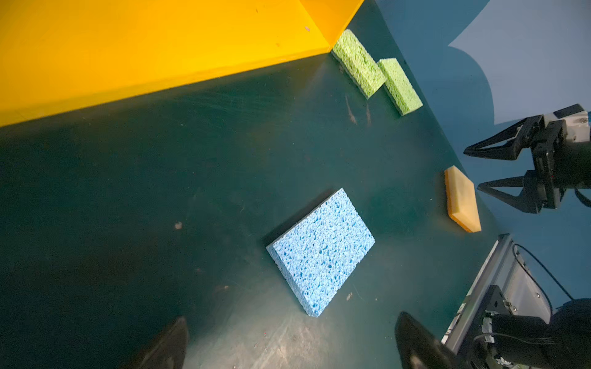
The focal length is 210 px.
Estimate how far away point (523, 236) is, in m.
0.499
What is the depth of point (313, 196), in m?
0.250
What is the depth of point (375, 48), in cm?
46.8
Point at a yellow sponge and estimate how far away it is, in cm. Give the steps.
Pixel: (462, 209)
Edge pixels: (455, 166), (466, 230)
Size in pixels = √((466 − 455)² + (230 − 166)²) = 65 px
Physical size ≈ 12.4 cm
Distance = focal length × physical size ÷ size in pixels = 210 × 12.4 ÷ 65 = 40.1 cm
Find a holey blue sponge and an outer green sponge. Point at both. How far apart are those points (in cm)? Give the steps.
Holey blue sponge: at (317, 252), depth ≈ 21.0 cm
Outer green sponge: at (401, 90), depth ≈ 41.2 cm
Gap across the image ≈ 32.1 cm
Depth gap = 41.2 − 21.0 = 20.2 cm
Straight-line distance = √(gap across the image² + depth gap²) = √(32.1² + 20.2²) = 37.9 cm
